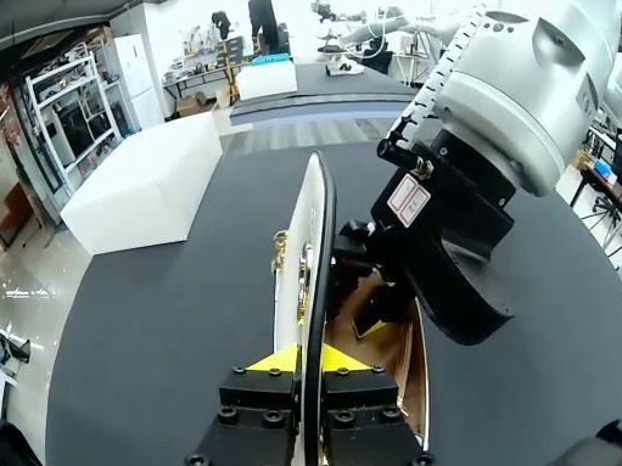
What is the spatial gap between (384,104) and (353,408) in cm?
126.3

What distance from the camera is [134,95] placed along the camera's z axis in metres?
3.267

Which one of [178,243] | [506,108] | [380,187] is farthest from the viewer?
[380,187]

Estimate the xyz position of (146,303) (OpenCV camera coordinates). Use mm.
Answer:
(-283, 116, 366)

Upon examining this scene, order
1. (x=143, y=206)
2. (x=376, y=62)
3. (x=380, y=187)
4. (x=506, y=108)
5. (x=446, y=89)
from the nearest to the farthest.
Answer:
1. (x=506, y=108)
2. (x=446, y=89)
3. (x=143, y=206)
4. (x=380, y=187)
5. (x=376, y=62)

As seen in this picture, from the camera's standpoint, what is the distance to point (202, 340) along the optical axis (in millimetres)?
317

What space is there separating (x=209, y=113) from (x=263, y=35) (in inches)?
182.05

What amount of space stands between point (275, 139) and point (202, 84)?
5.170m

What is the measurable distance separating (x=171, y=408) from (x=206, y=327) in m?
0.132

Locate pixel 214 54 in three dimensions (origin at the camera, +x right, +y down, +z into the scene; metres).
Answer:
(-1.955, -3.778, 4.145)

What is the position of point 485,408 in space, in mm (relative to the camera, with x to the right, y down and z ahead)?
(221, 212, 210)

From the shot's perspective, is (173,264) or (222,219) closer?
(173,264)

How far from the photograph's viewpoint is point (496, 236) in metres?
0.132

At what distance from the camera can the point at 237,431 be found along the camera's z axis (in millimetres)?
58

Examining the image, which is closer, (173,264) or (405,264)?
(405,264)

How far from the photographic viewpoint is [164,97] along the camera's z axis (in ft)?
13.555

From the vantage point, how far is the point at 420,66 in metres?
4.047

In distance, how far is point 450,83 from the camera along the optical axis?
11.3 centimetres

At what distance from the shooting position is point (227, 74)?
424.3 cm

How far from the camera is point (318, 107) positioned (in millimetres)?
1075

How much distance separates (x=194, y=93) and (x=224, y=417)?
5990 millimetres

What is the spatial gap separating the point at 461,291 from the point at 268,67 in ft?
5.078

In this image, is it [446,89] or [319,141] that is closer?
[446,89]
